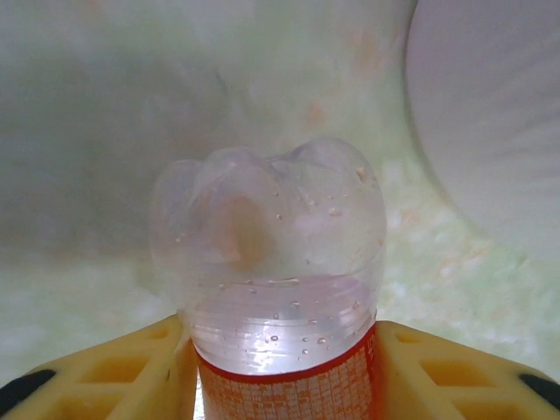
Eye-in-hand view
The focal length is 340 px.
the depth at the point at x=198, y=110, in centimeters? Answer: 17.4cm
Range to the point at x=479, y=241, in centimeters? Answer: 20.6cm
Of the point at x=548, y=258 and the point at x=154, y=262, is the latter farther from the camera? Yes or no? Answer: No
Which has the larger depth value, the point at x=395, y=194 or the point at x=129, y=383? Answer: The point at x=395, y=194
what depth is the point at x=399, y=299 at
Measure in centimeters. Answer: 19.4cm
